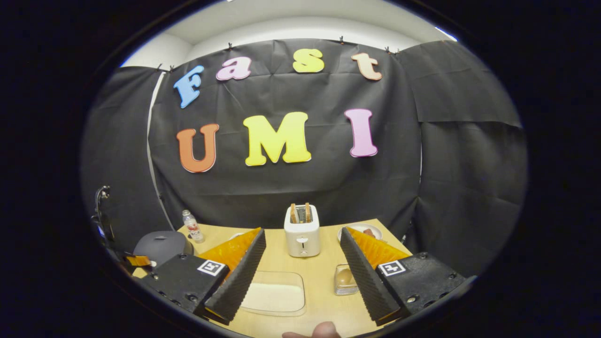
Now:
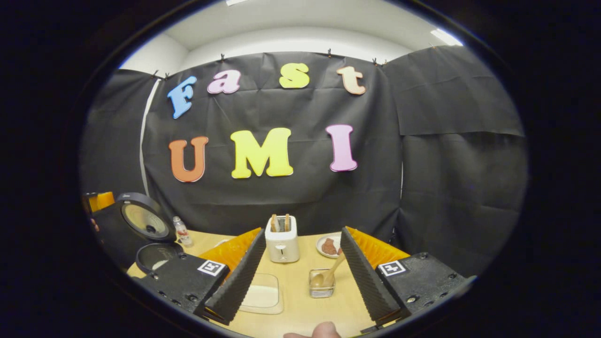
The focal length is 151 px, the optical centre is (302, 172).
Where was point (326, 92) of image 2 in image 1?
[342, 76]
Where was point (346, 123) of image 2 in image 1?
[365, 107]
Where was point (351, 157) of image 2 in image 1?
[372, 142]
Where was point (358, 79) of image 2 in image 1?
[373, 65]
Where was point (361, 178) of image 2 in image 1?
[381, 164]
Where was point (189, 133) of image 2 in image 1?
[198, 121]
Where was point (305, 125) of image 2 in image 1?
[322, 109]
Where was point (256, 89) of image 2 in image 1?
[268, 74]
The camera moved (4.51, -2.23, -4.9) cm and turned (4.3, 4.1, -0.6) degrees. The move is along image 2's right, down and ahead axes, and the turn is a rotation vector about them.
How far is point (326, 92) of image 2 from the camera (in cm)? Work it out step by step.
In image 1: (342, 76)
Lens distortion: too large to triangulate
Estimated depth ≈ 88.1 cm
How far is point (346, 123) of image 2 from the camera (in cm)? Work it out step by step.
In image 1: (365, 107)
Lens distortion: too large to triangulate
Estimated depth ≈ 88.5 cm
